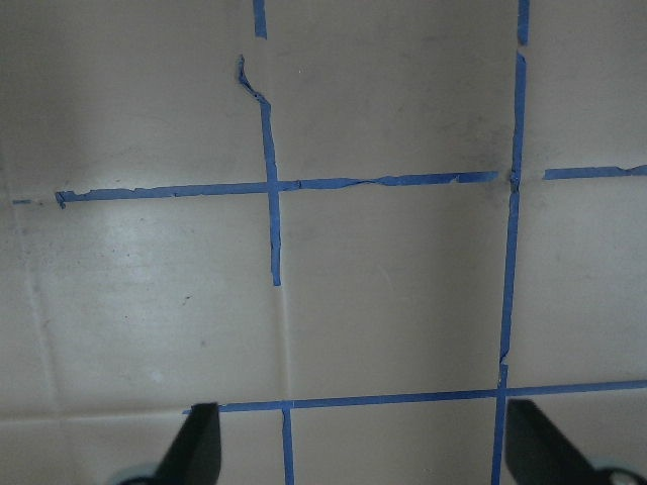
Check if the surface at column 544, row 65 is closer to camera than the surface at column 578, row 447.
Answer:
Yes
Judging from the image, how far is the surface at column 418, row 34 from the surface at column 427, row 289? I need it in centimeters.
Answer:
I get 24.4 centimetres.
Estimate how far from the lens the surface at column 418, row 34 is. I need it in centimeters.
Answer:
41.9 centimetres, roughly.
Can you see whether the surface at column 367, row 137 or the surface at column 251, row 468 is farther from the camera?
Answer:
That's the surface at column 251, row 468.
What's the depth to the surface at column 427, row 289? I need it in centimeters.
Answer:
48.0 centimetres from the camera.
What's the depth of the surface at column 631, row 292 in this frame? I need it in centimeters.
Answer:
48.9 centimetres or so.
